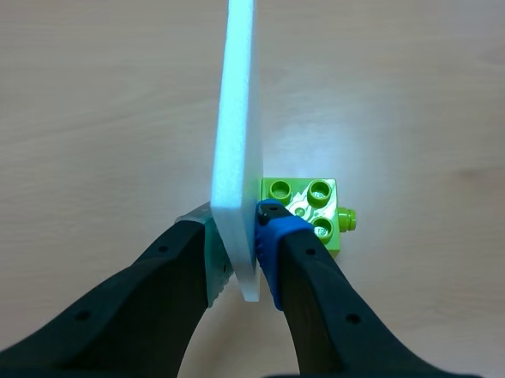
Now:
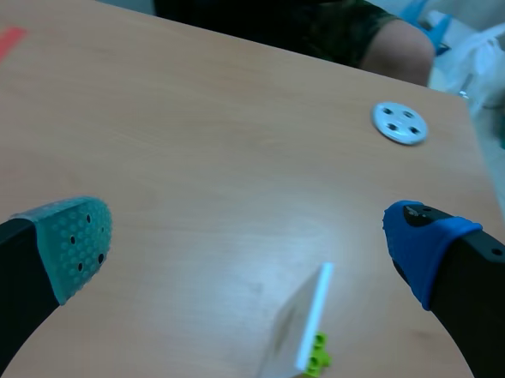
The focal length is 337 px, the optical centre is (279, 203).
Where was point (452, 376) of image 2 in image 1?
out of view
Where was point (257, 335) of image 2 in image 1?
hidden
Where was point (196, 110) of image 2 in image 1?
out of view
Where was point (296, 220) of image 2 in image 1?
hidden
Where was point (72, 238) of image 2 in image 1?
on the gripper
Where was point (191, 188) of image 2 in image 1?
[56, 77]
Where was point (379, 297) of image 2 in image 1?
[381, 150]
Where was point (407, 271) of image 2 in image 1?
on the gripper
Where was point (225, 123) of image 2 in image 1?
out of view
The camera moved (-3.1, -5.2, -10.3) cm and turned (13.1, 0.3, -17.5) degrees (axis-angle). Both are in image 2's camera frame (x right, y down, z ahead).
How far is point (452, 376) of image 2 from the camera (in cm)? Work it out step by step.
In image 1: out of view, so can't triangulate
Depth ≈ 27.8 cm
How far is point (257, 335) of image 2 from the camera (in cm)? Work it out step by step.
In image 1: hidden, so can't triangulate
Depth ≈ 26.2 cm
